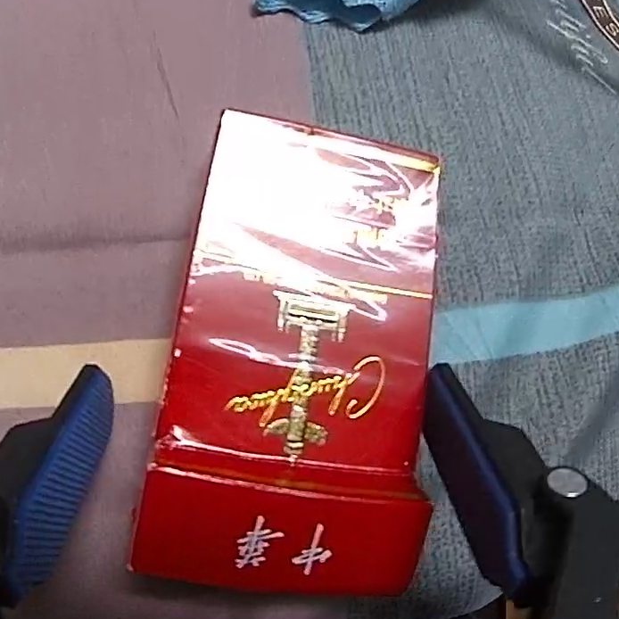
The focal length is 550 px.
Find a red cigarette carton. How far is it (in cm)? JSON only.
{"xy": [304, 348], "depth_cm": 11.0}
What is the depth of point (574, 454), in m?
0.128
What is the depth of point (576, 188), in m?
0.156
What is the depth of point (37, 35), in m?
0.146
